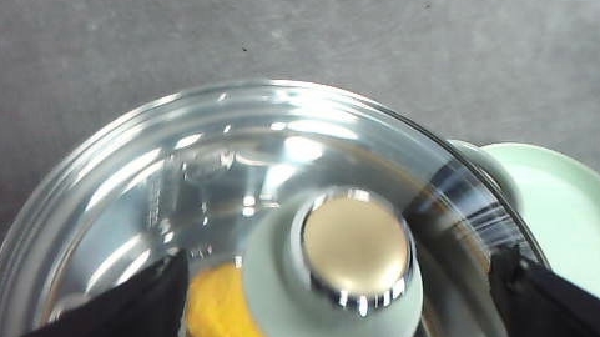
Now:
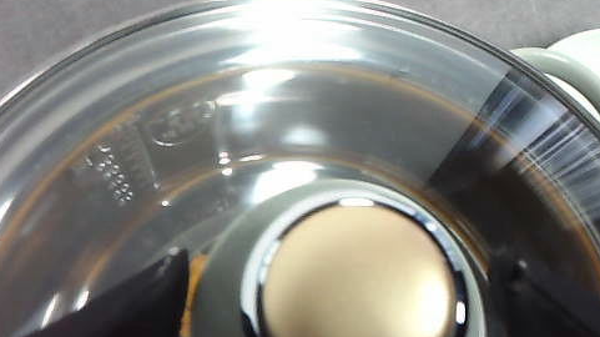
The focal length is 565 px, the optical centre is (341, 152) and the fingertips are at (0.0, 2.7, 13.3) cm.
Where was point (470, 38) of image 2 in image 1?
[419, 127]
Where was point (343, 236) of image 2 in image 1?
[347, 214]
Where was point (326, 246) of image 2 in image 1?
[337, 217]
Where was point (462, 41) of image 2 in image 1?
[413, 129]
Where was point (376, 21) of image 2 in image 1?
[353, 109]
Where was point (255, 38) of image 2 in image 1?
[272, 113]
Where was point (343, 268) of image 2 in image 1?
[346, 229]
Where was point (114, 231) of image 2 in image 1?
[153, 239]
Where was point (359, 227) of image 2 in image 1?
[356, 210]
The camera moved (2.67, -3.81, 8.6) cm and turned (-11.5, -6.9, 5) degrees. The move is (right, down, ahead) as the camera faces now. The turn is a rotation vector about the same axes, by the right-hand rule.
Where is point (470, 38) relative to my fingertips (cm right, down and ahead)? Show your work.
Same point in image 1: (419, 127)
Lens distortion: small
With the camera's turn undone = (419, 127) rotated by (11.5, 6.9, -5) degrees = (486, -2)
Parallax in y = -2 − 38 = -40 px
Pixels from centre = -2 − 152 = -154 px
Depth = (focal length × move down − pixels from centre × move ahead) ÷ parallax = (565 × (-3.81) − (-154) × 8.6) ÷ (-40) = (-2152.65 − (-1324.4)) ÷ (-40) = -828.25 ÷ (-40) = 20.7 cm
Right of the camera = (x − centre x) × depth ÷ focal length = (470 − 341) × 20.7 ÷ 565 = 4.7 cm
Down from the camera = (y − centre y) × depth ÷ focal length = (38 − 152) × 20.7 ÷ 565 = -4.2 cm
From the fingertips = (right, down, depth) − fingertips = (4.7, -4.2, 20.7) − (0.0, 2.7, 13.3) = (4.7, -6.9, 7.4) cm
Between the fingers? no
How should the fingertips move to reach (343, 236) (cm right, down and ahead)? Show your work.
Same point in image 1: (347, 214)
Lens distortion: small
With the camera's turn undone = (347, 214) rotated by (11.5, 6.9, -5) degrees = (416, 96)
Parallax in y = 96 − 236 = -140 px
Pixels from centre = 96 − 152 = -56 px
Depth = (focal length × move down − pixels from centre × move ahead) ÷ parallax = (565 × (-3.81) − (-56) × 8.6) ÷ (-140) = (-2152.65 − (-481.6)) ÷ (-140) = -1671.05 ÷ (-140) = 11.9 cm
Right of the camera = (x − centre x) × depth ÷ focal length = (343 − 341) × 11.9 ÷ 565 = 0.0 cm
Down from the camera = (y − centre y) × depth ÷ focal length = (236 − 152) × 11.9 ÷ 565 = 1.8 cm
From the fingertips = (right, down, depth) − fingertips = (0.0, 1.8, 11.9) − (0.0, 2.7, 13.3) = (0.0, -0.9, -1.4) cm
Between the fingers? maybe
